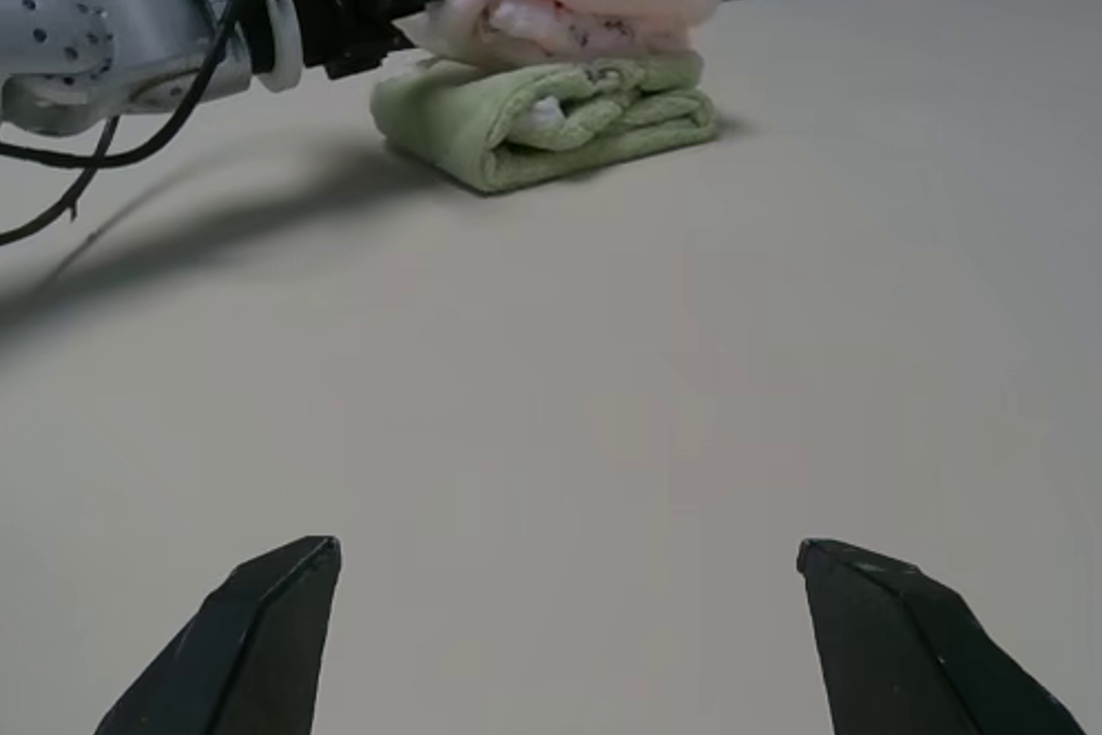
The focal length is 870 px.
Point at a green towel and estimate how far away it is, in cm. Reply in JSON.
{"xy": [514, 129], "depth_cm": 44.9}
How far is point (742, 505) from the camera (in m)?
0.263
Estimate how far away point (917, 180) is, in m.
0.455
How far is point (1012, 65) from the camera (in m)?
0.605
